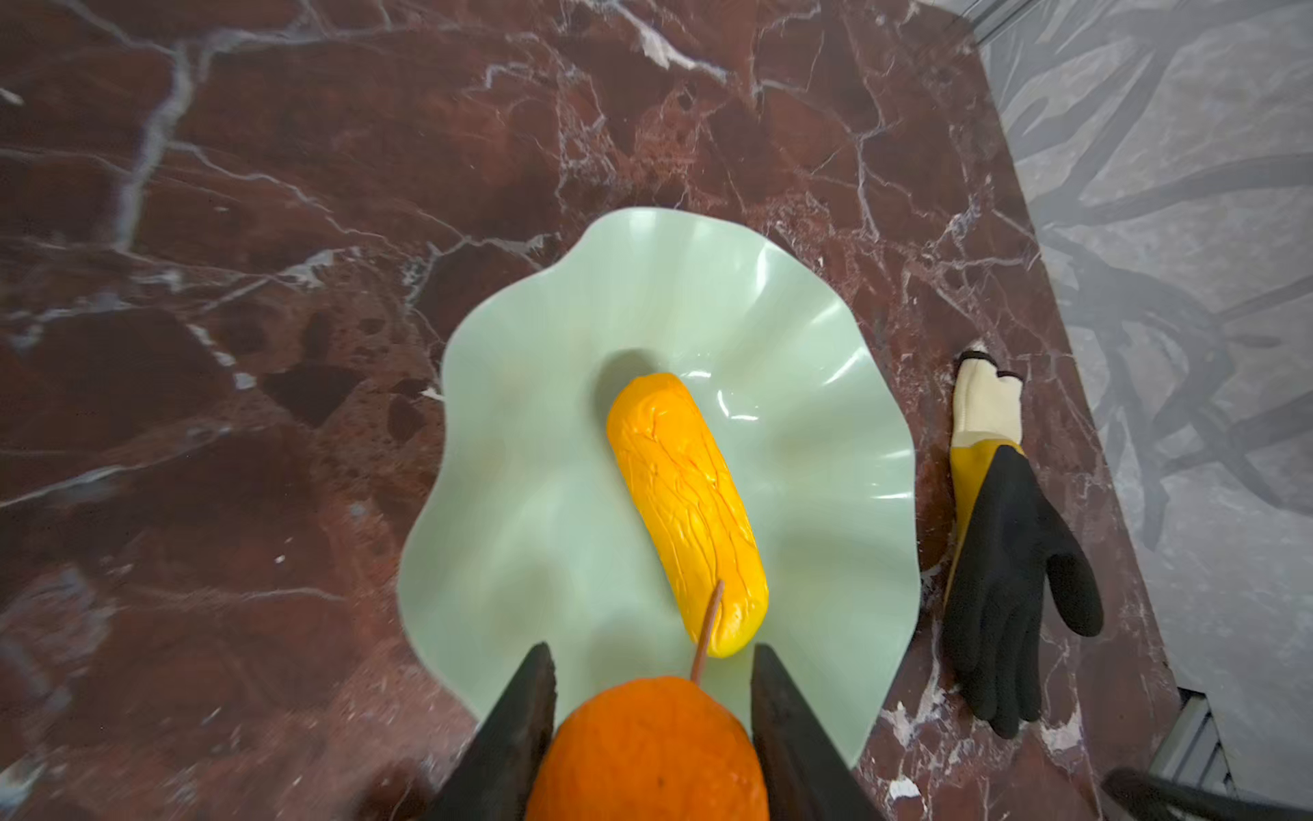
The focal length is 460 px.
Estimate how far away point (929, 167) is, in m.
0.413
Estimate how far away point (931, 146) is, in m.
0.421
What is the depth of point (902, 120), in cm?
40.4
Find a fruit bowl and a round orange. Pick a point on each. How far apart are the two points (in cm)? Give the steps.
Fruit bowl: pixel (531, 562), depth ≈ 18.5 cm
Round orange: pixel (650, 754), depth ≈ 7.4 cm
Offset across the image ≈ 4.9 cm
Depth offset = 18.5 − 7.4 = 11.1 cm
Total distance = √(offset across the image² + depth offset²) = √(4.9² + 11.1²) = 12.1 cm
